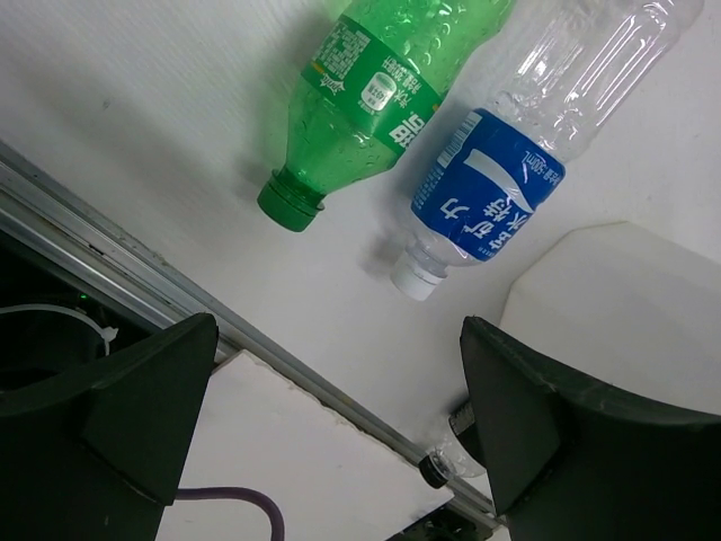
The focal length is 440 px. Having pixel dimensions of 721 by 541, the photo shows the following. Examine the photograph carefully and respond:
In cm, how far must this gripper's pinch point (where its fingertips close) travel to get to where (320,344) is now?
19.8

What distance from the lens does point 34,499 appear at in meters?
0.07

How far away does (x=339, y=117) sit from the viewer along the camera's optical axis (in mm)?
190

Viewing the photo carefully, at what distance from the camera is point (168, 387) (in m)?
0.11

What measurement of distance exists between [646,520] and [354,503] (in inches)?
19.30

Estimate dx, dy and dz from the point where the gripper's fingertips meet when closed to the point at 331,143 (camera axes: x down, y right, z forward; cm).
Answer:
(-7.6, -0.4, 4.9)

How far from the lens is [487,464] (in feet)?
0.40

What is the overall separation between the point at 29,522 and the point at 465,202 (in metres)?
0.22

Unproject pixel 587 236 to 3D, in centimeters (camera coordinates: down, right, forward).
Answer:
(-3.1, 18.8, 35.1)

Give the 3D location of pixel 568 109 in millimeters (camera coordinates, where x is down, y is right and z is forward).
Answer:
(-84, 111, 224)

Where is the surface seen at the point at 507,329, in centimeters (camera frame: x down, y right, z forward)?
(4.7, 13.5, 38.2)

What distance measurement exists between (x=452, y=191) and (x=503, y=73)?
8.3 cm

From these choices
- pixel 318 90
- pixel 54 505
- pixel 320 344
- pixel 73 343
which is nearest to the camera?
pixel 54 505

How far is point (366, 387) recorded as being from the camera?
1.284ft

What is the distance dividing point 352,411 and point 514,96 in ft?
0.95

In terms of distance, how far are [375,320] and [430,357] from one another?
82mm

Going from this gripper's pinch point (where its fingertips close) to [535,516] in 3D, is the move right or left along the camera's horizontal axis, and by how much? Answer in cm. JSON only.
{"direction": "right", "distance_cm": 4.3}

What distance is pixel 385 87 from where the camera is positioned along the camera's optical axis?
0.18m

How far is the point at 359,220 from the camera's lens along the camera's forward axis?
0.947 feet

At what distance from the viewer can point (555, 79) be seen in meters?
0.27

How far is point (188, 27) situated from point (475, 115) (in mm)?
151

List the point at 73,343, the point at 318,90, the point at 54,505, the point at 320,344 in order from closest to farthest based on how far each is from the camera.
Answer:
the point at 54,505
the point at 318,90
the point at 73,343
the point at 320,344

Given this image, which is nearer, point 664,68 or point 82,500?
point 82,500

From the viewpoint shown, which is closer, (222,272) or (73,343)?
(73,343)

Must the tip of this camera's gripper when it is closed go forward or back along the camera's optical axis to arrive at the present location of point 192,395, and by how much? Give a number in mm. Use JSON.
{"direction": "back", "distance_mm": 19}

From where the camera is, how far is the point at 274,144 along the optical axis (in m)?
0.24
